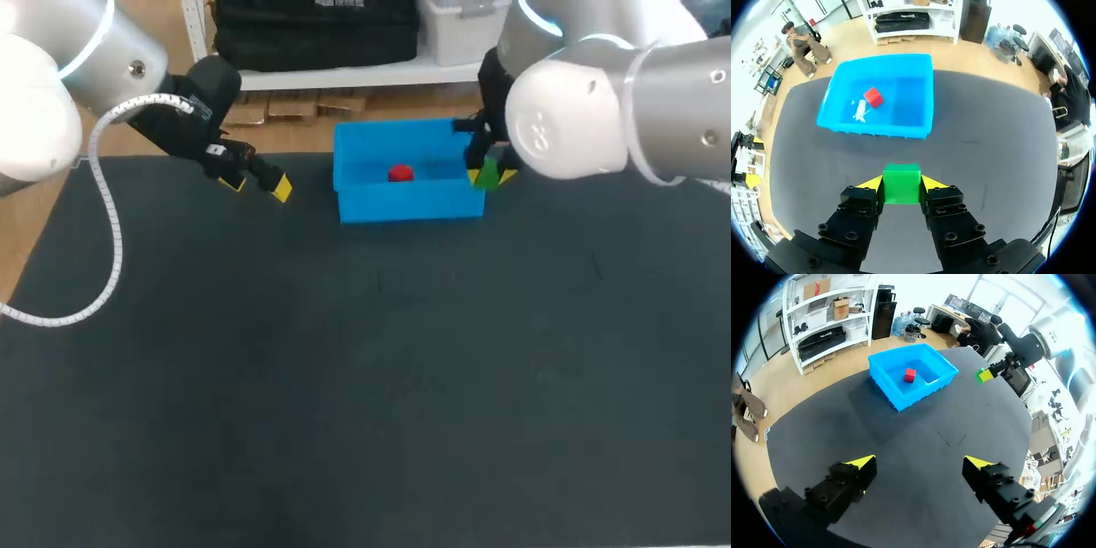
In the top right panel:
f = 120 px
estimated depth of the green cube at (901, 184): 104 mm
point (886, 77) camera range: 280 mm
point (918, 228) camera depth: 204 mm
